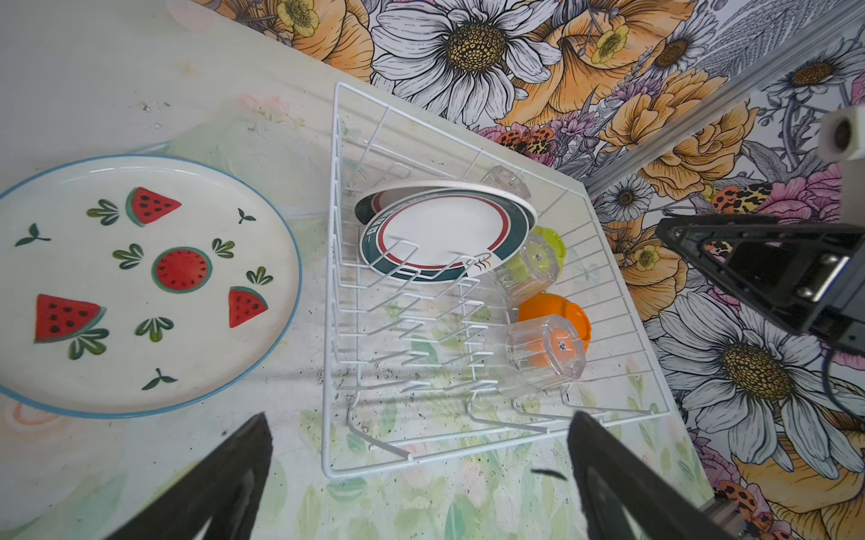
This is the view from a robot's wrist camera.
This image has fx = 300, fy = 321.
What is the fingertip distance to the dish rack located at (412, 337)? 28.0 cm
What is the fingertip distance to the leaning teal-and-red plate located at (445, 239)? 24.9 cm
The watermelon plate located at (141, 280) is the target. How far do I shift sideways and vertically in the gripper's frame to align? left 21.9 cm / down 3.3 cm
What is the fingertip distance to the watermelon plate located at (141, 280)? 26.7 cm
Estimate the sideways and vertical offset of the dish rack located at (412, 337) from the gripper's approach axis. left 0.7 cm / down 15.8 cm
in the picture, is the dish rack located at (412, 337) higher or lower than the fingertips higher
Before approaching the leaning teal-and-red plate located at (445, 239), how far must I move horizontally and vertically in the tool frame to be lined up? right 2.9 cm / down 4.1 cm
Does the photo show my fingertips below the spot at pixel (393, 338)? yes
